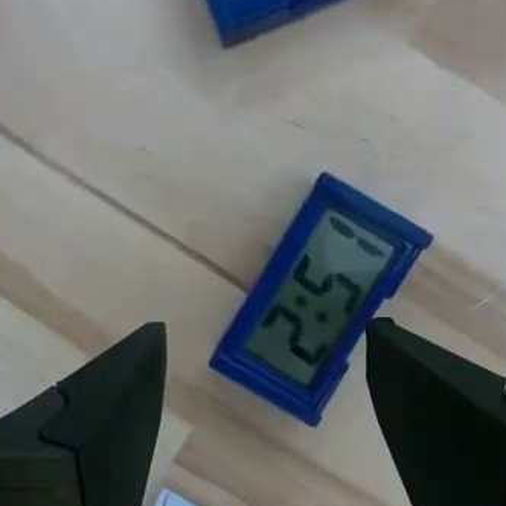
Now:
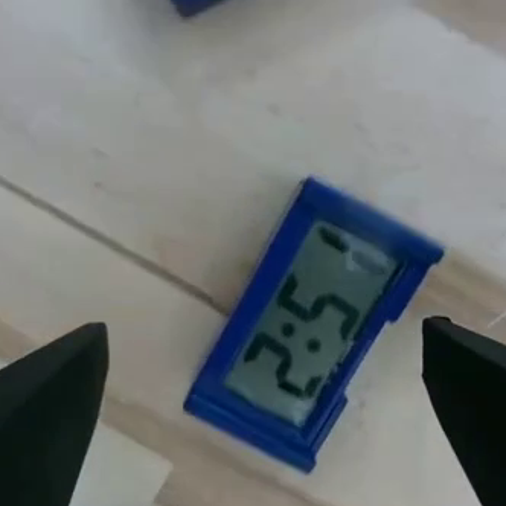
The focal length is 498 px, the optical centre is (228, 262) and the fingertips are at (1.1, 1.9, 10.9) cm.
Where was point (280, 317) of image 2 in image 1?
[294, 290]
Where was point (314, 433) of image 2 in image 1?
[320, 393]
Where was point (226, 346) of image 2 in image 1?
[246, 316]
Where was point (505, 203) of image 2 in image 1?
[484, 207]
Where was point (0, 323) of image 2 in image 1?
[49, 294]
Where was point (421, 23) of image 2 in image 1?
[417, 61]
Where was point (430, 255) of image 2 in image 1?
[421, 243]
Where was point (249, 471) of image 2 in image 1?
[260, 431]
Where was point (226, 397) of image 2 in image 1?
[246, 357]
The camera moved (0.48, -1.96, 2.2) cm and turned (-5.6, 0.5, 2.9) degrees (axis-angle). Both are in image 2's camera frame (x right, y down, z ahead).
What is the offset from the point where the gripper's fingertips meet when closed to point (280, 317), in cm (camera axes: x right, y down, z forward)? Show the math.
Same point in image 1: (294, 290)
Lens distortion: small
Corrected for the turn = (294, 290) rotated by (5.6, -0.5, -2.9) degrees = (290, 238)
Parallax in y = 238 - 317 = -79 px
Pixels from centre = 238 - 262 = -24 px
Depth = (focal length * move down - pixels from centre * move ahead) / parallax = (498 * (-1.96) - (-24) * 2.2) / (-79) = (-976.08 - (-52.8)) / (-79) = -923.28 / (-79) = 11.7 cm
Right of the camera = (x - centre x) * depth / focal length = (280 - 228) * 11.7 / 498 = 1.2 cm
Down from the camera = (y - centre y) * depth / focal length = (317 - 262) * 11.7 / 498 = 1.3 cm
Offset = (right, down, depth) - fingertips = (1.2, 1.3, 11.7) - (1.1, 1.9, 10.9) = (0.1, -0.6, 0.8) cm
Would closing now pinch that exact spot? maybe
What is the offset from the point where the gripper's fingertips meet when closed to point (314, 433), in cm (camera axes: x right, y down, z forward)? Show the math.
Same point in image 1: (320, 393)
Lens distortion: small
Corrected for the turn = (320, 393) rotated by (5.6, -0.5, -2.9) degrees = (319, 337)
Parallax in y = 337 - 433 = -96 px
Pixels from centre = 337 - 262 = 75 px
Depth = (focal length * move down - pixels from centre * move ahead) / parallax = (498 * (-1.96) - 75 * 2.2) / (-96) = (-976.08 - 165) / (-96) = -1141.08 / (-96) = 11.9 cm
Right of the camera = (x - centre x) * depth / focal length = (314 - 228) * 11.9 / 498 = 2.1 cm
Down from the camera = (y - centre y) * depth / focal length = (433 - 262) * 11.9 / 498 = 4.1 cm
Offset = (right, down, depth) - fingertips = (2.1, 4.1, 11.9) - (1.1, 1.9, 10.9) = (1.0, 2.2, 1.0) cm
Would closing now pinch that exact spot? no
